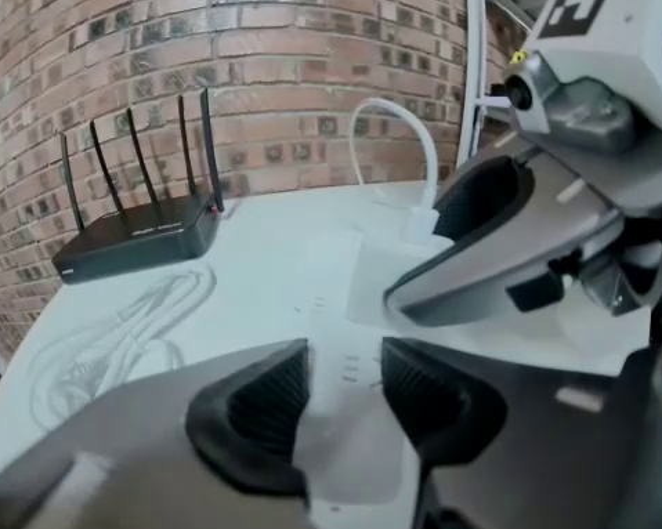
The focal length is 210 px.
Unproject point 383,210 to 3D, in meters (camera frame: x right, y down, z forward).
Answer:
(0.096, -0.098, 0.363)

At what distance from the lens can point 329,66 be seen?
0.324 meters

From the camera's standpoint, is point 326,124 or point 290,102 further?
point 326,124

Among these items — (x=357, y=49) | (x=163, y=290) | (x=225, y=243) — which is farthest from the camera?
(x=357, y=49)

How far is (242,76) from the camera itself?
0.293 metres

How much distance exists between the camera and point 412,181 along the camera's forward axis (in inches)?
21.08

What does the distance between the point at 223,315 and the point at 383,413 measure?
147mm

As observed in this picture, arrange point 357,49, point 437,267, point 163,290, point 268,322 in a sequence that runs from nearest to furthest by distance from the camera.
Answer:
point 437,267 → point 268,322 → point 163,290 → point 357,49

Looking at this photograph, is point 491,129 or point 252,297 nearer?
point 252,297

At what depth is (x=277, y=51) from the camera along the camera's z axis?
11.04 inches

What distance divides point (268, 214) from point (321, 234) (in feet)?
0.404

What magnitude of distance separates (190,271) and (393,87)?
56.0 cm

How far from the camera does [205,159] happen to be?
0.366m

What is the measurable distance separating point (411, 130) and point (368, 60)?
210 millimetres

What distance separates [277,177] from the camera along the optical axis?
1.437 ft

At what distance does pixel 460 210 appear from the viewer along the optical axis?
0.374 feet

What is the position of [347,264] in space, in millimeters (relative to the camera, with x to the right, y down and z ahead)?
(19, 0, 235)

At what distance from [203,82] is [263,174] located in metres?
0.233

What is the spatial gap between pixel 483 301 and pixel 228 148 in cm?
48.2

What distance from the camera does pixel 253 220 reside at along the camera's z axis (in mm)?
338

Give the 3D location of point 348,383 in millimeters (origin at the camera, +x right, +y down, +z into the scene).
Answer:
(11, 78, 128)

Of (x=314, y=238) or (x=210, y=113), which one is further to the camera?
(x=210, y=113)

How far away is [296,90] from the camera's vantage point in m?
0.339
